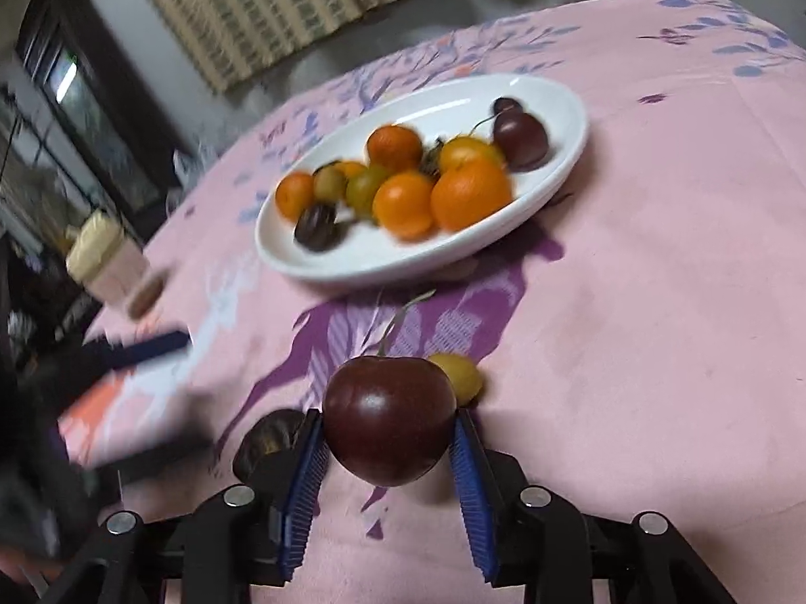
Q: Please compare the white oval plate seen at (446,109) and the small yellow fruit seen at (460,370) and say which is nearer to the camera.
A: the small yellow fruit
Q: Measure the width of the dark cherry seen at (387,409) from the image. Write numbers in words.
A: four centimetres
